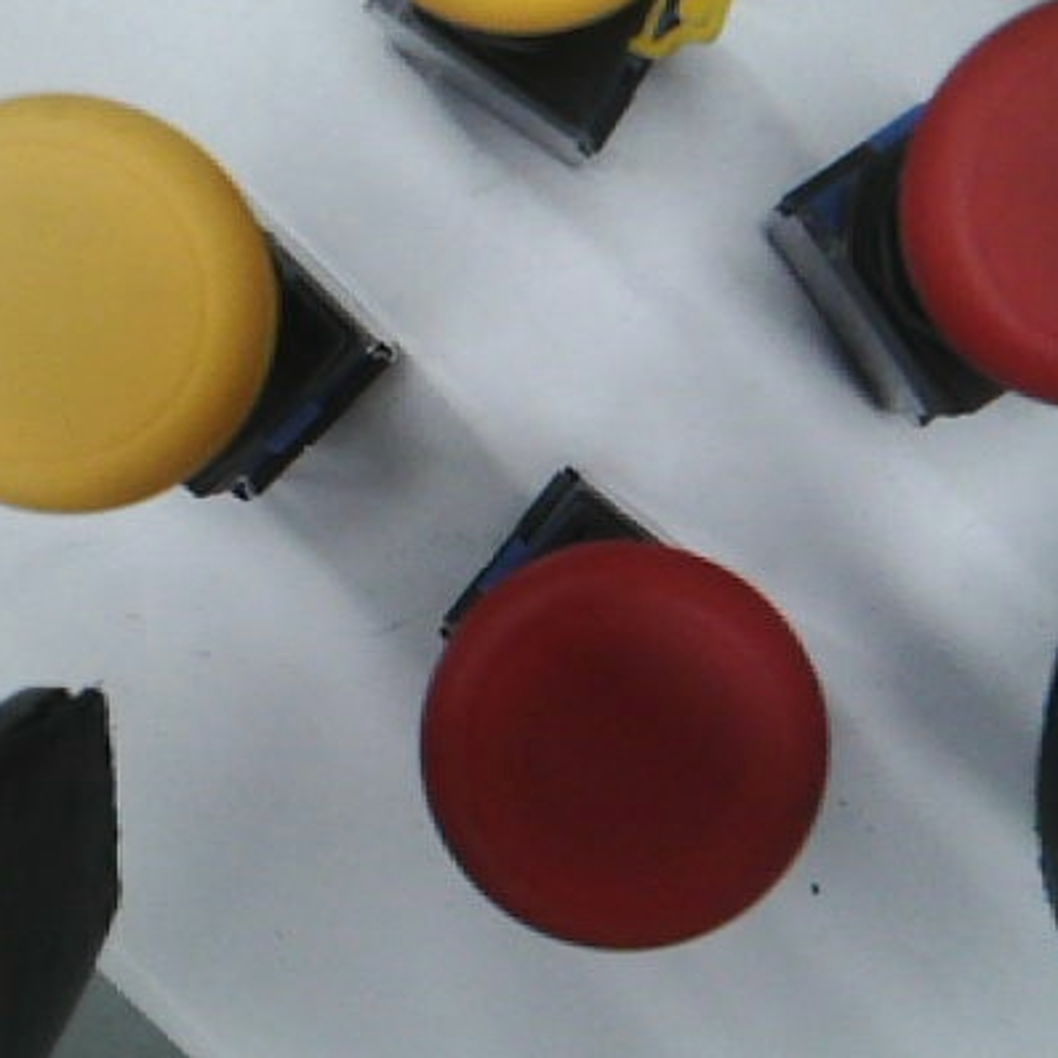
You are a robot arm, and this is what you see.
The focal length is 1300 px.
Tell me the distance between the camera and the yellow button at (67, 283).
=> 11.8 centimeters
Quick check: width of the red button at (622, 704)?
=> 3.8 centimeters
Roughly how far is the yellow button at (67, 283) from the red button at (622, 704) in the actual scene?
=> 6.3 centimeters
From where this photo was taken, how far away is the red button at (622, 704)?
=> 12.1 centimeters
